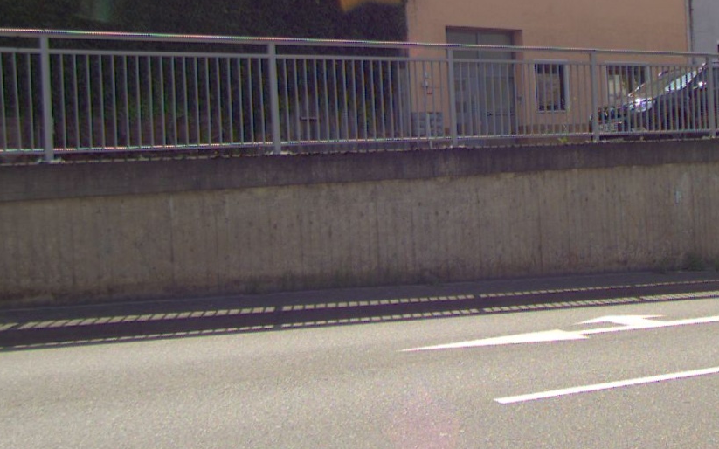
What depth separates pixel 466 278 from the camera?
11002 mm

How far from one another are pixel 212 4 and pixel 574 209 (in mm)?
8087

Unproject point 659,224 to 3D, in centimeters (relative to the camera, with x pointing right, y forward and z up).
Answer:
(456, 1275, -1)

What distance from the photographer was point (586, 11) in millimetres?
21086

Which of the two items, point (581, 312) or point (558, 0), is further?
point (558, 0)

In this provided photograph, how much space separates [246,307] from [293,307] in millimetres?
530

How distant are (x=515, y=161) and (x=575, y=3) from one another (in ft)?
36.2

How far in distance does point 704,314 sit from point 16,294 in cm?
706

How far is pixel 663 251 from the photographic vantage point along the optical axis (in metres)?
12.9

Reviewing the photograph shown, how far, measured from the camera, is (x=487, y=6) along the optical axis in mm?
19630

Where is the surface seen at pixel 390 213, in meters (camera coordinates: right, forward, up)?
(0.41, 10.68, 0.13)

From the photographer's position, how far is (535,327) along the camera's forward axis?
8.34 m

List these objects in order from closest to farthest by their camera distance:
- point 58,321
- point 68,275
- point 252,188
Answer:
point 58,321
point 68,275
point 252,188

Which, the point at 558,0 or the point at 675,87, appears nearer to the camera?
the point at 675,87

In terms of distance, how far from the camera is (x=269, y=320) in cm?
879

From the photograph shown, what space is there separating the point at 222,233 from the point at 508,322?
3372mm

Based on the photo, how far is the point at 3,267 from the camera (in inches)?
346

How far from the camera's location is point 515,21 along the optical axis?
65.7 feet

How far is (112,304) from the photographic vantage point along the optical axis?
29.4 ft

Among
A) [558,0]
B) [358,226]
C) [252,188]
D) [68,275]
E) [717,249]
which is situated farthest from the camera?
[558,0]

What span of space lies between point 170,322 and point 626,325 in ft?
14.6

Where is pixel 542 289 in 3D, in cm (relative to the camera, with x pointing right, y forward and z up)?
(225, 1042, -76)

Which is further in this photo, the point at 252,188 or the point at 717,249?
the point at 717,249
